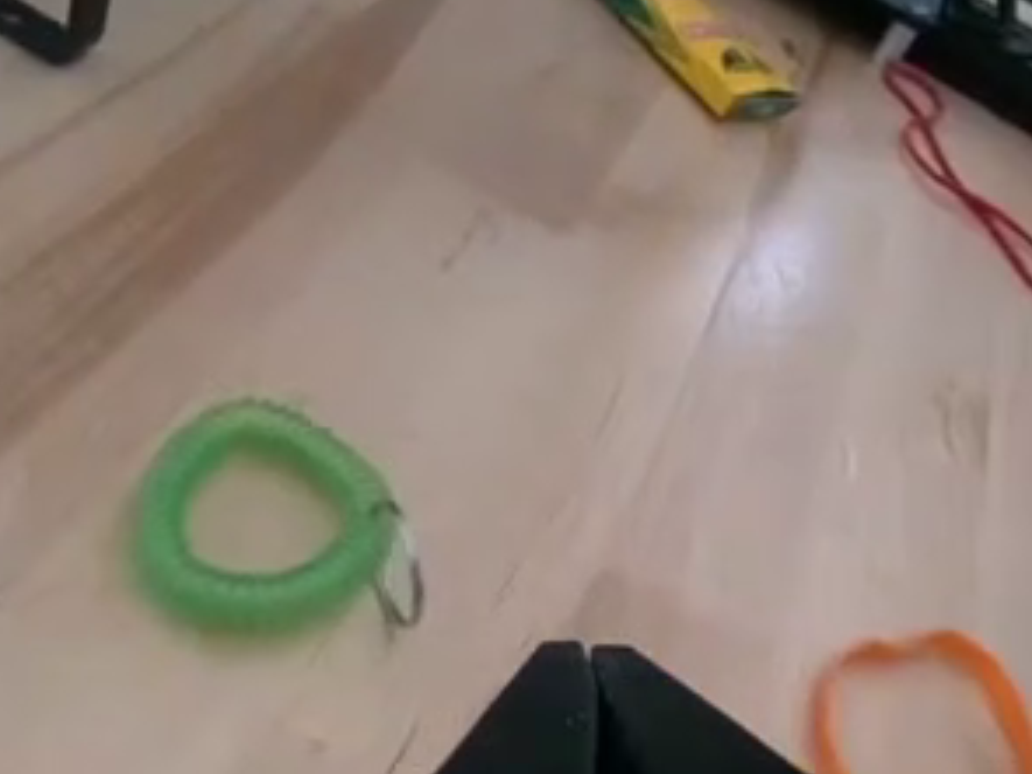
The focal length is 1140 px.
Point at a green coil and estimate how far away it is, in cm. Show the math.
Pixel: (225, 600)
Edges: (155, 463), (360, 591)
Apparent span = √((360 - 155)² + (591 - 463)²) = 242 px
True span ≈ 4.6 cm
Depth = focal length · true span / apparent span = 1140 · 4.6 / 242 = 21.7 cm
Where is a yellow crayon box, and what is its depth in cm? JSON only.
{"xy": [694, 40], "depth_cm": 40.2}
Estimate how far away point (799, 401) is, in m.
0.31
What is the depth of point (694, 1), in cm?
42.1
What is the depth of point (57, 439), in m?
0.21
